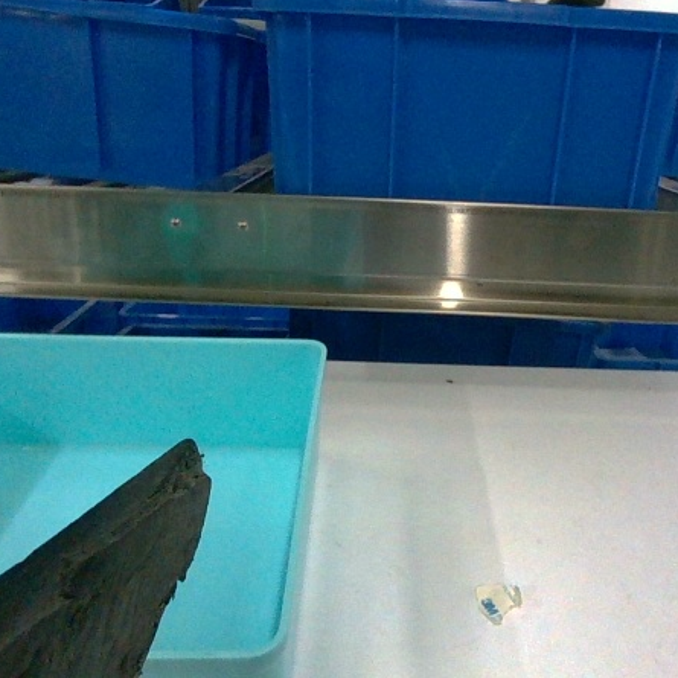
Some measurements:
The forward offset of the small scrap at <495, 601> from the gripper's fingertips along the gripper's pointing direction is 166 mm.
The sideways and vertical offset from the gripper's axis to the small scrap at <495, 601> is 44 mm right and 271 mm down.
